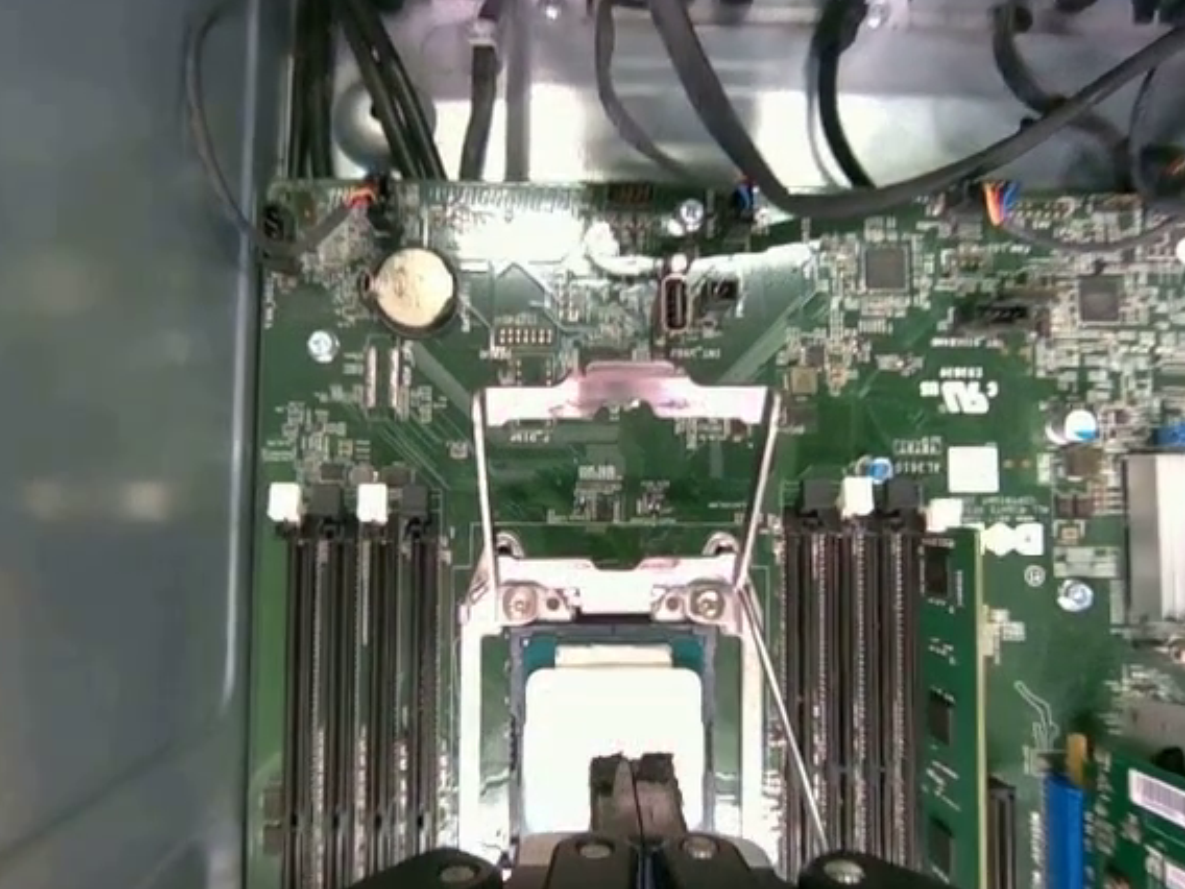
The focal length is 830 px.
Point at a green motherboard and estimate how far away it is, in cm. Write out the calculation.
Position in the image: (597, 439)
Edges: (257, 553), (1129, 559)
Size in the image = sqrt((1129 - 257)**2 + (559 - 553)**2) = 872 px
Actual size ~ 22.5 cm
Depth = focal length * actual size / size in the image = 830 * 22.5 / 872 = 21.4 cm
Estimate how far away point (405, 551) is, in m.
0.207
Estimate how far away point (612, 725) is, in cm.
20.0
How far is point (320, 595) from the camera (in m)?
0.203
